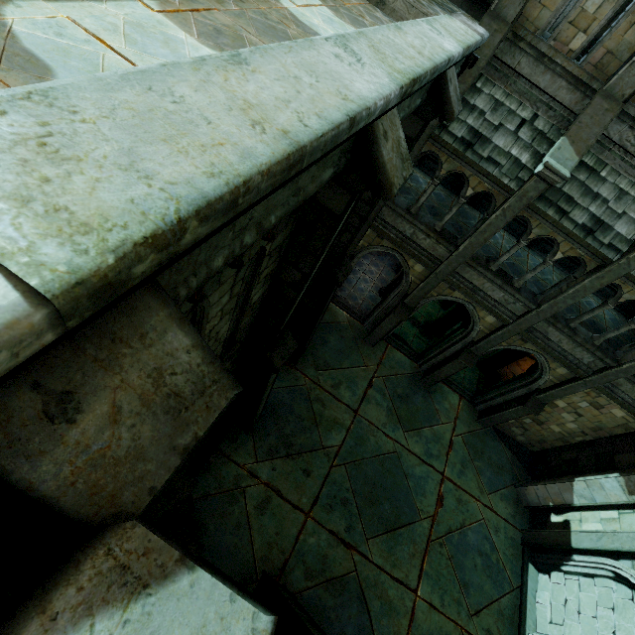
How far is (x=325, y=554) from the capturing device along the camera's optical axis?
9.80 meters

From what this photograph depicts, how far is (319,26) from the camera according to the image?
472 cm

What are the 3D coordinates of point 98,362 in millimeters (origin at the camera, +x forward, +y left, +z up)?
(1131, 779, -161)

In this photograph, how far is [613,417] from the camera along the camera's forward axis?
38.0 feet

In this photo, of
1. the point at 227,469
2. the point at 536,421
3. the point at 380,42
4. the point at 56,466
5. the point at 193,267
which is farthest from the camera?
the point at 536,421

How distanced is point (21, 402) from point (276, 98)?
6.14 feet

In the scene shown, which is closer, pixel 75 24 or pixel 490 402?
pixel 75 24

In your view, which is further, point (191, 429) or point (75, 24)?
point (75, 24)

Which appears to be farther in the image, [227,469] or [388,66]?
[227,469]

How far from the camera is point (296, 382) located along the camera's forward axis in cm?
1240

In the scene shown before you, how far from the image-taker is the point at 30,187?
3.19 ft

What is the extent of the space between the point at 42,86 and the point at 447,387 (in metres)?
16.3

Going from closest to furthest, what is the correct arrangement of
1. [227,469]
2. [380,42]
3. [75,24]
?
1. [75,24]
2. [380,42]
3. [227,469]

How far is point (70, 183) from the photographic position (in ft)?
3.39

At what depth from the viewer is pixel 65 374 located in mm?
1057

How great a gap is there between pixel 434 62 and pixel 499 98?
623cm

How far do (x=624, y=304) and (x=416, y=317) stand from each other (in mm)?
9011

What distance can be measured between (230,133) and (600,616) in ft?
51.4

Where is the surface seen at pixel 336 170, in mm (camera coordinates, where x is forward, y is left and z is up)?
(3076, -187, 1428)

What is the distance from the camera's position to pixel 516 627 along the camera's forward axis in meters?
10.7

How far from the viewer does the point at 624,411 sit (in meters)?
11.2

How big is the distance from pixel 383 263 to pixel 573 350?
10.1 metres

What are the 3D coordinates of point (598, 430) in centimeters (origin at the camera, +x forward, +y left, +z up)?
(1226, -1086, -435)
